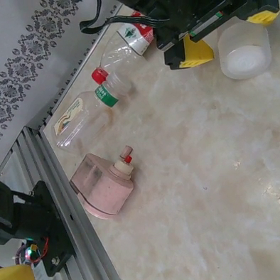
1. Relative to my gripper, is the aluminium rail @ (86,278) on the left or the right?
Left
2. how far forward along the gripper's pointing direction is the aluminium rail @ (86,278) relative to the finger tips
251 millimeters
